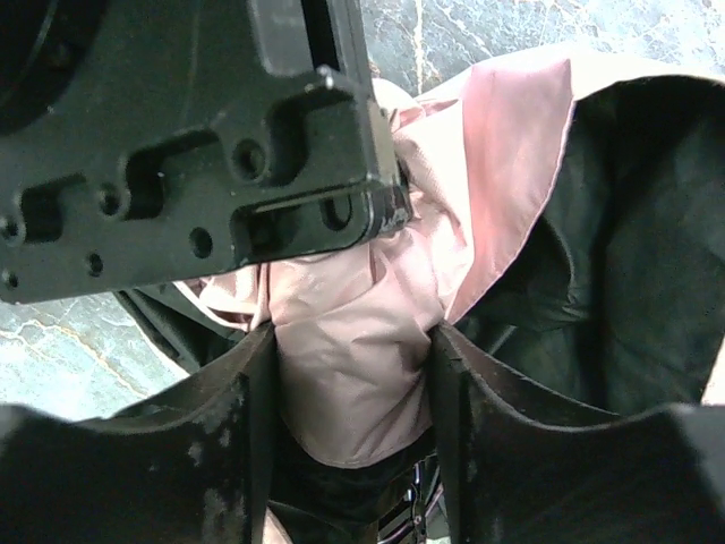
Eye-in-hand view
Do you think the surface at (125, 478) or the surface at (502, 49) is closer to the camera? The surface at (125, 478).
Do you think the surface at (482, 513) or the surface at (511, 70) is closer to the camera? The surface at (482, 513).
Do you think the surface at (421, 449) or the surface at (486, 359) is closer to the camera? The surface at (486, 359).
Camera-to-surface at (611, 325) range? 17.6 cm.
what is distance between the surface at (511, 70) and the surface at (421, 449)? 11.6 cm.
